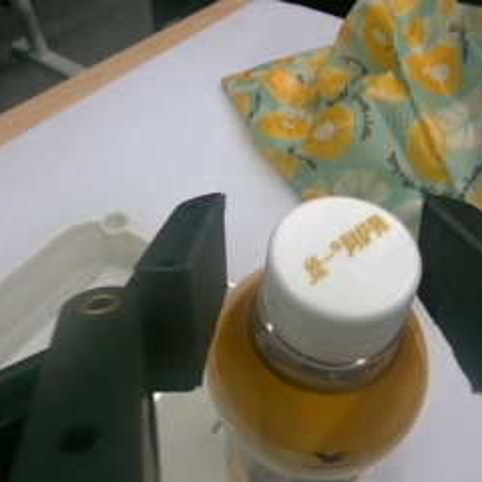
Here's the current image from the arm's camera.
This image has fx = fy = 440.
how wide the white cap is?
0.024 m

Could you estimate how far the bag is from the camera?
0.264 m

